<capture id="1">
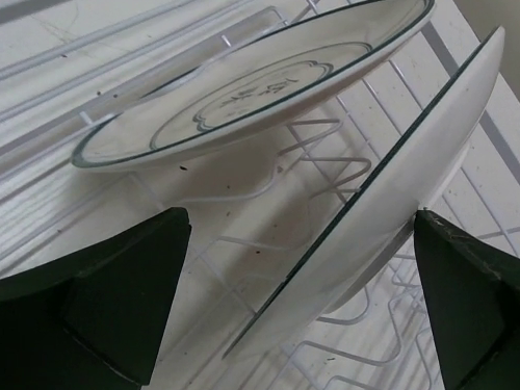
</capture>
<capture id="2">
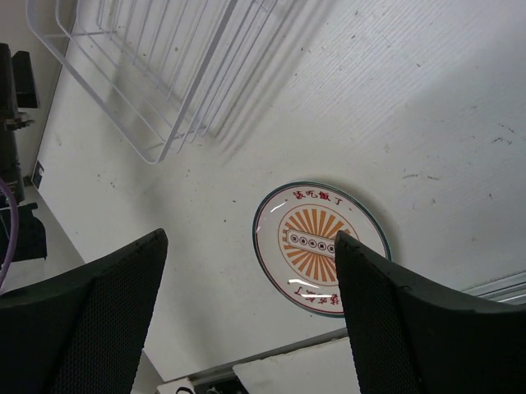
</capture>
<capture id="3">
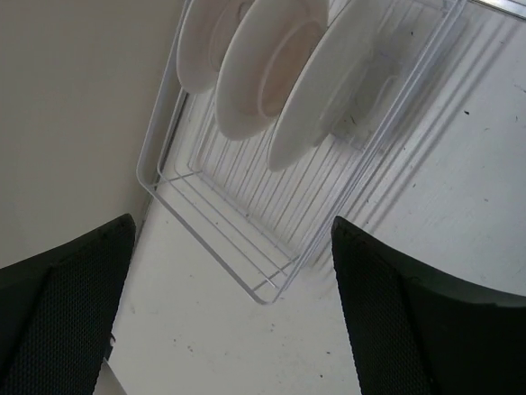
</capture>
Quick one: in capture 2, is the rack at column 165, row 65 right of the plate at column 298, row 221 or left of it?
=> Left.
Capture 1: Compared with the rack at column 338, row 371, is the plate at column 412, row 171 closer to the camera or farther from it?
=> Closer.
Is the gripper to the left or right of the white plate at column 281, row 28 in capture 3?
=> Left.
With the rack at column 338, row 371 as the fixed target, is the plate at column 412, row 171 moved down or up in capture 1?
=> Down.
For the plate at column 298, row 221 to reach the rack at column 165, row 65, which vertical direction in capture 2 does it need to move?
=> Up.
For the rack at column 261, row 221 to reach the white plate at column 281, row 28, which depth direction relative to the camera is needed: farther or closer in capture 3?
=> Closer.
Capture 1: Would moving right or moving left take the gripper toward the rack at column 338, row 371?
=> Right.
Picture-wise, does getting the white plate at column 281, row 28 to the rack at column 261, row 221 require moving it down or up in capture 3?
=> Down.
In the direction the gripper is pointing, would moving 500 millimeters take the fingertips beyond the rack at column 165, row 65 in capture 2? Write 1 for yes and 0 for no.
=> 1
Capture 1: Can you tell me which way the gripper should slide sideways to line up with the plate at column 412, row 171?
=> Right.
